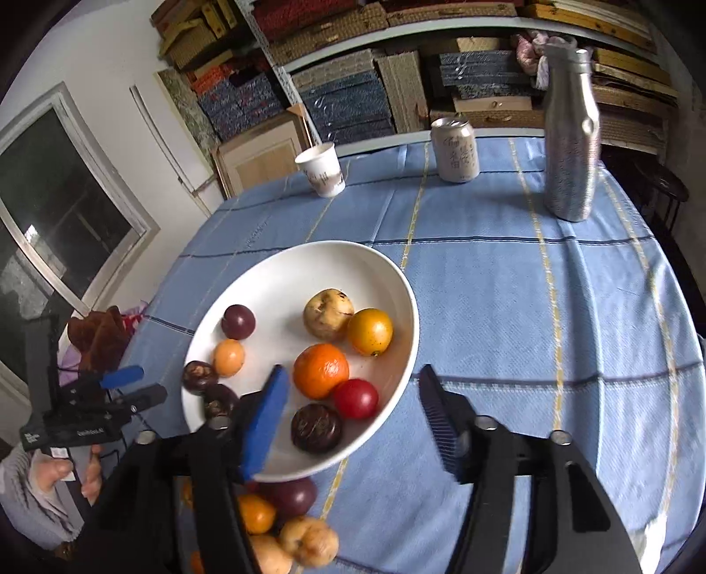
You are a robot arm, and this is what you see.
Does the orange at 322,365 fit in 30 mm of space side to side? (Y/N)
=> N
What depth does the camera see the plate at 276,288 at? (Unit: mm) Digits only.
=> 322
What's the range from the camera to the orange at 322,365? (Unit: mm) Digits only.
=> 194
